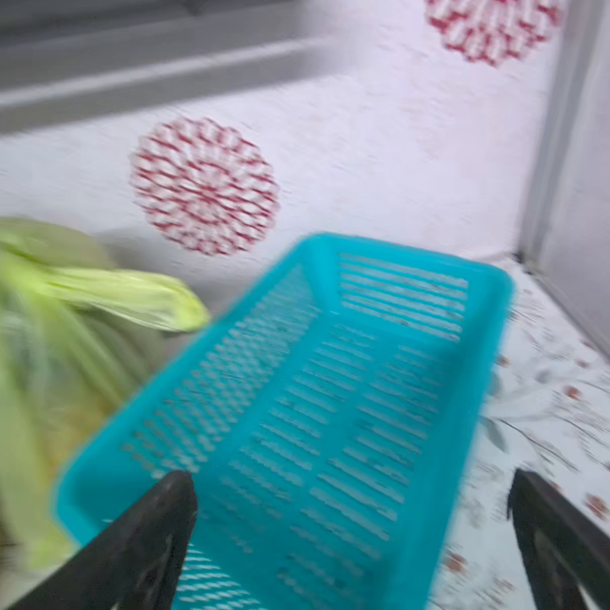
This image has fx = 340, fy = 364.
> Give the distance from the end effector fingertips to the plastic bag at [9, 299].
11.6 inches.
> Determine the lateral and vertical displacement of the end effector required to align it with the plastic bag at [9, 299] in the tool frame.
9.8 inches to the left / 0.9 inches down.
